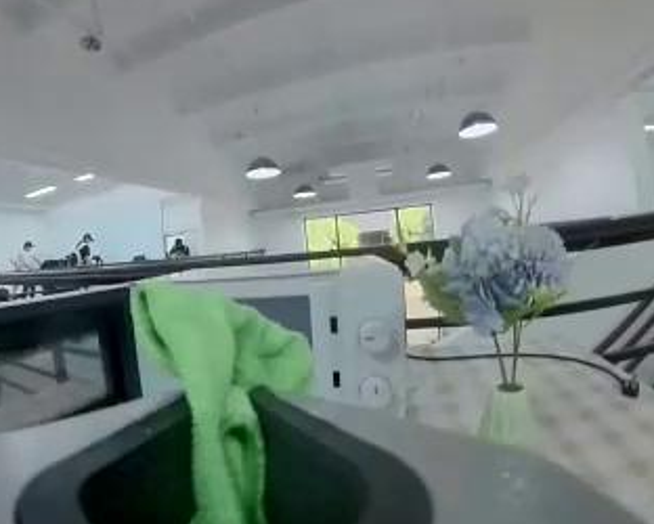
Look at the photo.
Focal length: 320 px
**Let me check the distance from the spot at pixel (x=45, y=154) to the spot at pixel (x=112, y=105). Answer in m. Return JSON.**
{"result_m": 1.19}

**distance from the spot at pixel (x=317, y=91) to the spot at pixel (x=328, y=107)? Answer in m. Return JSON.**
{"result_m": 0.53}

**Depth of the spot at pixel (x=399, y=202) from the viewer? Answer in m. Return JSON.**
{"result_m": 6.63}

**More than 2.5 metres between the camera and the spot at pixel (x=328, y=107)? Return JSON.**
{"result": true}

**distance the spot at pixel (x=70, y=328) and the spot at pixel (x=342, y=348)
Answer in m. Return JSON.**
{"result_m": 0.38}

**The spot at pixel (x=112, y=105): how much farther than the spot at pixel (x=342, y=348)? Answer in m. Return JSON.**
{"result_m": 2.81}

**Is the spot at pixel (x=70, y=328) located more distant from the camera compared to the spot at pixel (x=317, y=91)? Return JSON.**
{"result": false}

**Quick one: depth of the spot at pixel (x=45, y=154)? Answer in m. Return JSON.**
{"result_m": 2.59}

